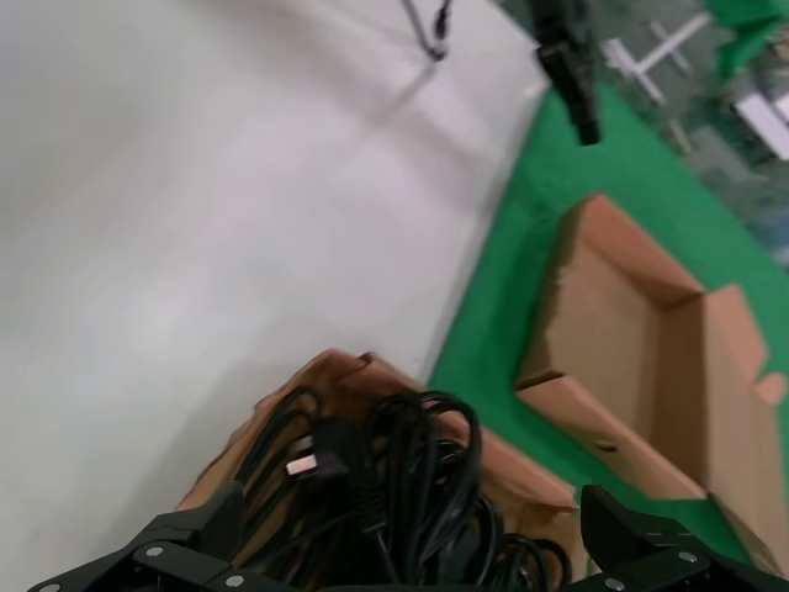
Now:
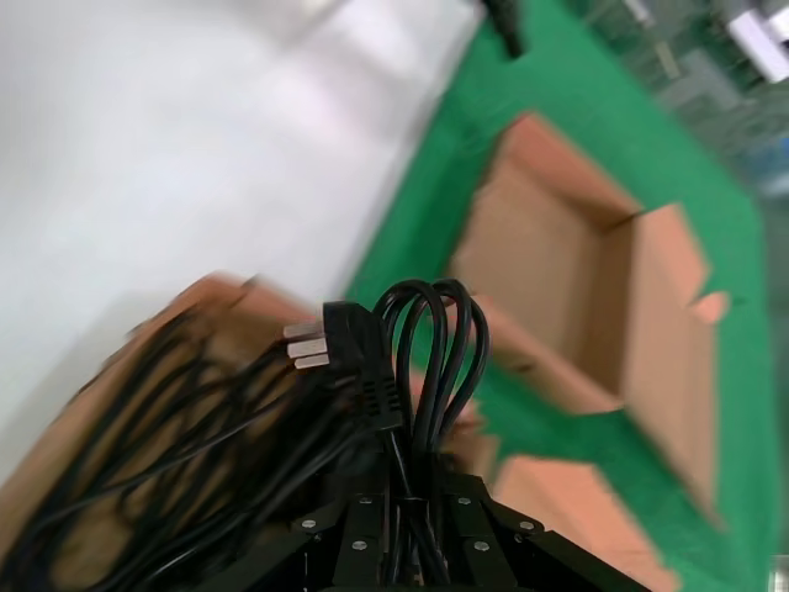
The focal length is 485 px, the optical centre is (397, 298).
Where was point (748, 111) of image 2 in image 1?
[758, 185]
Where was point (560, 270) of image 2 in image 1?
[629, 347]
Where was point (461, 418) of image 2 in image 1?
[561, 503]
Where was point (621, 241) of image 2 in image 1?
[689, 320]
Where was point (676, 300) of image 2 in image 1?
[738, 379]
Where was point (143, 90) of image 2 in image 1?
[253, 164]
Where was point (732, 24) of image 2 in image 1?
[740, 105]
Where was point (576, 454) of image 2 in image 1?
hidden
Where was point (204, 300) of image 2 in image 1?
[318, 374]
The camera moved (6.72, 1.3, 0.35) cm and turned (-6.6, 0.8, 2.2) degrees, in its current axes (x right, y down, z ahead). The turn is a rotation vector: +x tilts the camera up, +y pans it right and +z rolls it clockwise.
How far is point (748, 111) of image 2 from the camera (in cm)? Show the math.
Match in image 1: (758, 185)
Lens distortion: small
Corrected for the turn = (758, 185) rotated by (6.6, -0.8, -2.2) degrees = (755, 111)
Parallax in x = 755 − 748 = 7 px, too small to triangulate
Depth by eye ≈ 385.4 cm
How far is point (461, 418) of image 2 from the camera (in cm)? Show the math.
Match in image 1: (561, 503)
Lens distortion: small
Corrected for the turn = (561, 503) rotated by (6.6, -0.8, -2.2) degrees = (554, 433)
Parallax in x = 554 − 461 = 93 px
Pixels from centre = 554 − 397 = 157 px
Depth = (focal length × move right − pixels from centre × move ahead) ÷ parallax = (485 × 6.72 − 157 × 0.35) ÷ 93 = (3259.2 − 54.95) ÷ 93 = 3204.25 ÷ 93 = 34.5 cm
